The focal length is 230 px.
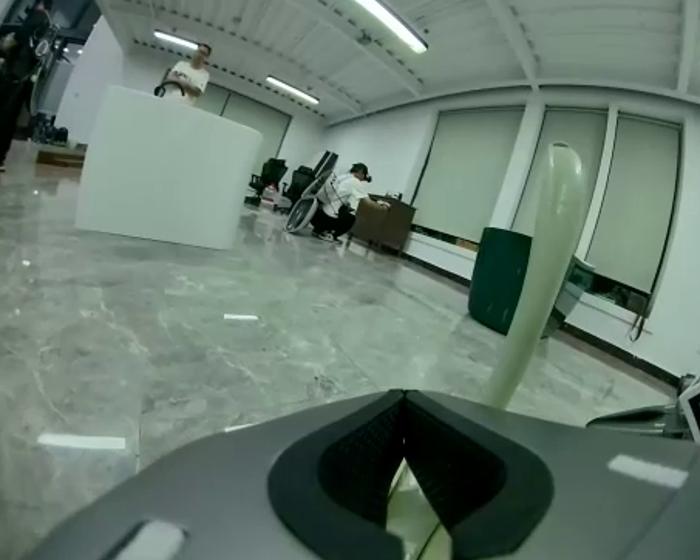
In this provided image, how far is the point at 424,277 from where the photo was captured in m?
2.129

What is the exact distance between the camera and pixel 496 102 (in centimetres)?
231.0

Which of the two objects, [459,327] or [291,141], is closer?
[459,327]

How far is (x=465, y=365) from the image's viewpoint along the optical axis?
624mm

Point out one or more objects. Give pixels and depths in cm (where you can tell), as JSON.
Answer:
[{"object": "white counter", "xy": [158, 169]}, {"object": "handle", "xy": [543, 271]}, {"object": "bin", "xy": [499, 277], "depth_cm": 99.5}]

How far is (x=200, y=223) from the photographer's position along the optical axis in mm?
978

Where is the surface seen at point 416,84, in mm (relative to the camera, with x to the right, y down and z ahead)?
(911, -3177, 2996)

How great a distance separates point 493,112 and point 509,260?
9.722 feet

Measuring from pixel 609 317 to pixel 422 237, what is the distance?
7.983ft

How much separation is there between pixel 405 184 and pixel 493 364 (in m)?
3.375

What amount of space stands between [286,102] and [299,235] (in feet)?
17.321

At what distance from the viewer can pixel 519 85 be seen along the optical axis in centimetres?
197.6

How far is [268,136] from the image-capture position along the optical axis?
5590 millimetres

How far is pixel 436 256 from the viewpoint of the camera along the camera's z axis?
289.5 cm

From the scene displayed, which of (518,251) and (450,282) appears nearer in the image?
(518,251)

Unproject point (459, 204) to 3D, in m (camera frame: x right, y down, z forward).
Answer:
(1.438, -1.027, 2.801)

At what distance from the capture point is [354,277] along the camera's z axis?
51.80 inches

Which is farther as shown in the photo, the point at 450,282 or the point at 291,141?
the point at 291,141
